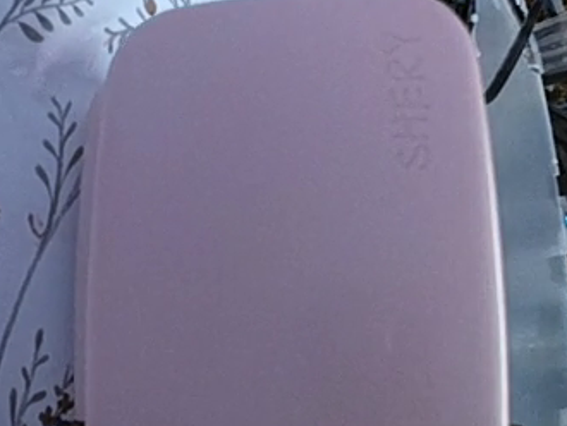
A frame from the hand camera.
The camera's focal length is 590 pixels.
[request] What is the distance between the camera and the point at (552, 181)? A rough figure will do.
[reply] 70 cm
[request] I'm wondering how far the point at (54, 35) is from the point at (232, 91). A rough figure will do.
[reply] 6 cm
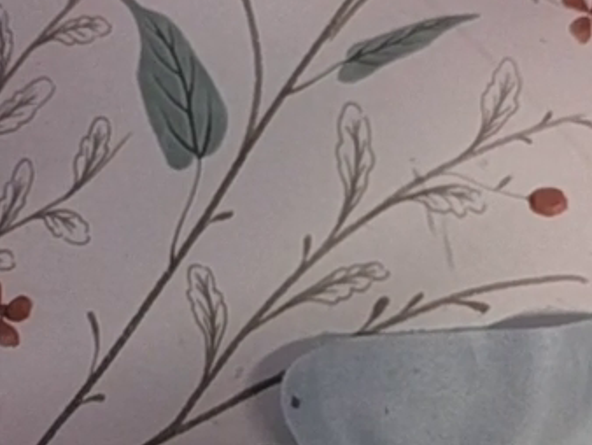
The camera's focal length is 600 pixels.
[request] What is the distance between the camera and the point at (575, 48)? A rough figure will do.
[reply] 11 cm
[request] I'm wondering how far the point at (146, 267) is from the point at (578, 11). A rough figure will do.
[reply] 10 cm
